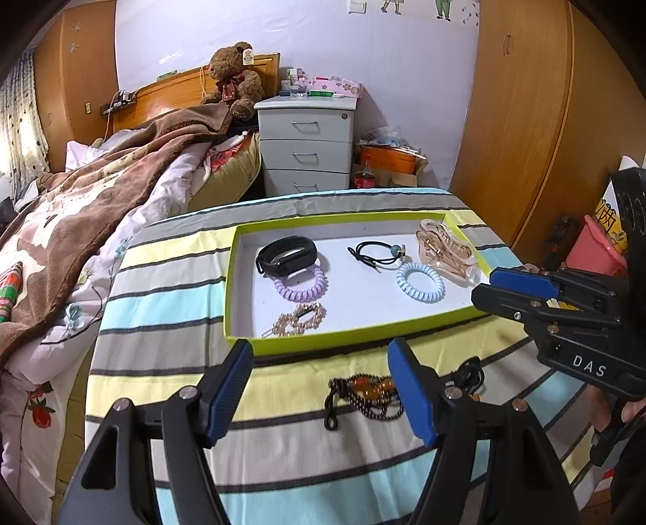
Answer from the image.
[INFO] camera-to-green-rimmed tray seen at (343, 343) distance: 0.201 m
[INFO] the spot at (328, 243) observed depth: 0.299 m
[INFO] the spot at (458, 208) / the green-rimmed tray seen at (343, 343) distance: 0.347 m
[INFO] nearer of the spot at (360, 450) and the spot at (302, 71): The spot at (360, 450)
